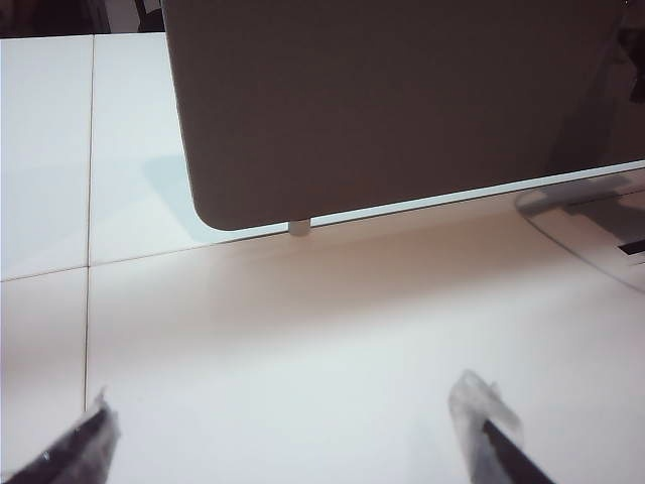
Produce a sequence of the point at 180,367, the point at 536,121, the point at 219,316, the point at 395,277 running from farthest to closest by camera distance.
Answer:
1. the point at 536,121
2. the point at 395,277
3. the point at 219,316
4. the point at 180,367

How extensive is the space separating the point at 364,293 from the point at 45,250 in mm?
301

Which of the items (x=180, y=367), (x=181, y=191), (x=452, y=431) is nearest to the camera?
(x=452, y=431)

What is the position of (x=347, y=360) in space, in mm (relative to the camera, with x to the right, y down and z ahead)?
(13, 91, 356)

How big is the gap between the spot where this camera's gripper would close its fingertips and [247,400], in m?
0.25

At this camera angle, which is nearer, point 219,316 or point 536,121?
point 219,316

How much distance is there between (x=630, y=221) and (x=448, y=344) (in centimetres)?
30.9

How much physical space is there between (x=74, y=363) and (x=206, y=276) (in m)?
0.12

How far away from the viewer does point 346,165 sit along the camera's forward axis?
426mm

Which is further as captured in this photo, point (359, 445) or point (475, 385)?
point (475, 385)

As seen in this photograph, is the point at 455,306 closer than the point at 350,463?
No

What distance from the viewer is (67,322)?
37.0 centimetres

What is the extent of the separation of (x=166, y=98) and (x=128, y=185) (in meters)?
0.25

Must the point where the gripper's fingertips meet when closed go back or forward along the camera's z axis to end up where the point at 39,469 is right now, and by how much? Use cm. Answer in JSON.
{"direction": "back", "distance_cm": 1.7}

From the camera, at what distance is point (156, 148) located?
59.5 cm

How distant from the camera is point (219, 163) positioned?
38.2cm

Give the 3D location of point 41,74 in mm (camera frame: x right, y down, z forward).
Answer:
(-481, -281, 762)

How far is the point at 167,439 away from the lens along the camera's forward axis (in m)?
0.30

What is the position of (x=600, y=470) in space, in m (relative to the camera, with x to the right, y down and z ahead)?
(0.177, 0.149, 0.301)

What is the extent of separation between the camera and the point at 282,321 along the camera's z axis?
383 mm

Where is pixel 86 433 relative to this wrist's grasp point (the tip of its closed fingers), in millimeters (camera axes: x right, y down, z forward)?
(-37, -2, -8)

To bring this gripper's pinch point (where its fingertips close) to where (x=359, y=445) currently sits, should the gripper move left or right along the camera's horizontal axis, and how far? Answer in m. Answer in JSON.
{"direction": "right", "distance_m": 0.028}

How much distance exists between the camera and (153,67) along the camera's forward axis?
2.673 ft

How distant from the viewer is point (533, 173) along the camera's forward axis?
530mm

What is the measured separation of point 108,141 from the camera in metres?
0.60

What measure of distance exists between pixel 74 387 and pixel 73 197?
0.25 metres

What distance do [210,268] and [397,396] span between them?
0.21 meters
